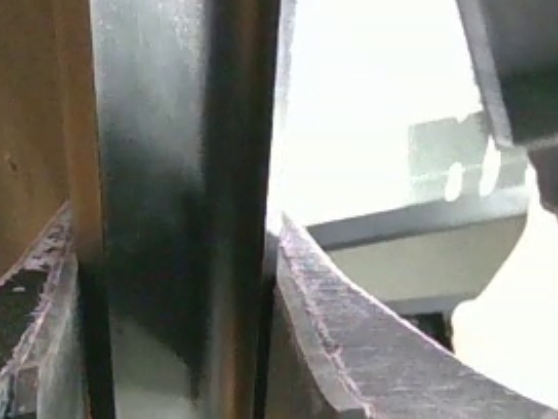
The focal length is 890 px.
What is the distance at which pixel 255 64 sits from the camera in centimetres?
9.1

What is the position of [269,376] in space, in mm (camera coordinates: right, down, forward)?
(-1, 20, 110)

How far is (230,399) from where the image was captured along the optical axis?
0.12 m

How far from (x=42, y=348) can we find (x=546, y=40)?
0.410 ft

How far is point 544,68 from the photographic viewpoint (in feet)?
0.59

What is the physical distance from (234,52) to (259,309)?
38mm

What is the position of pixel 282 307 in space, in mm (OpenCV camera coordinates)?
(0, 10, 99)

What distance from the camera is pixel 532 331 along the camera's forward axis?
439mm

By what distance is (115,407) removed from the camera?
11.0 cm

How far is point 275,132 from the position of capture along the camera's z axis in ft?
0.33

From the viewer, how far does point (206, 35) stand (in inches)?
3.38

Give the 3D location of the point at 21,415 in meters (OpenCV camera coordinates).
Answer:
(-0.019, 0.015, 0.064)

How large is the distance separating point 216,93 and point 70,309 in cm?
3.0

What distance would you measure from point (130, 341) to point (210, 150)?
0.03m

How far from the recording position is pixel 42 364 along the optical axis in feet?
0.27

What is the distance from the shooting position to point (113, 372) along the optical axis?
0.347 ft
